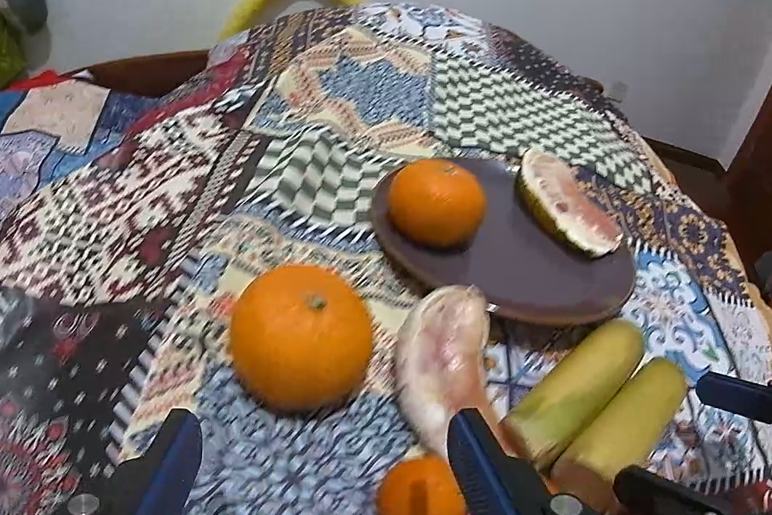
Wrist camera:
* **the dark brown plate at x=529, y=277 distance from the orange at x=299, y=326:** 7 inches.
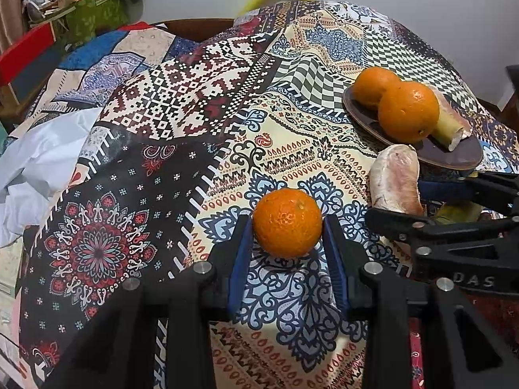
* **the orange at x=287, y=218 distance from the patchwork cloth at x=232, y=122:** 5 inches.
